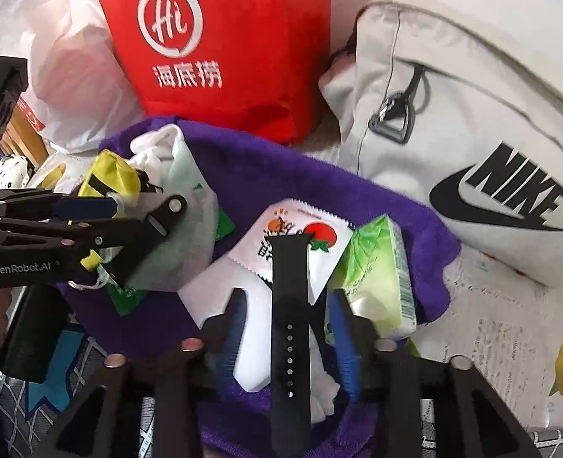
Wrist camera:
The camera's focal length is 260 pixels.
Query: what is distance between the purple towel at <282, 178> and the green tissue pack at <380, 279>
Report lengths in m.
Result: 0.129 meters
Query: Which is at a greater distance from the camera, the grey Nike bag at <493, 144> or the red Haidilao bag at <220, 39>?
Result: The red Haidilao bag
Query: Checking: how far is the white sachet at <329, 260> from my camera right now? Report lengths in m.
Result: 0.157 meters
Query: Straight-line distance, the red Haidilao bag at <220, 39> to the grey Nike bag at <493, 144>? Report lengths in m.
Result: 0.225 meters
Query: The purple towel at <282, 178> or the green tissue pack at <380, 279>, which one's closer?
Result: The green tissue pack
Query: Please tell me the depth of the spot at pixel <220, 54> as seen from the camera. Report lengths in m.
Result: 0.184 meters
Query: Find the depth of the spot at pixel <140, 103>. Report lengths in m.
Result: 0.284 meters
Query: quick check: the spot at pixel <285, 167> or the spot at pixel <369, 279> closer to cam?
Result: The spot at pixel <369, 279>
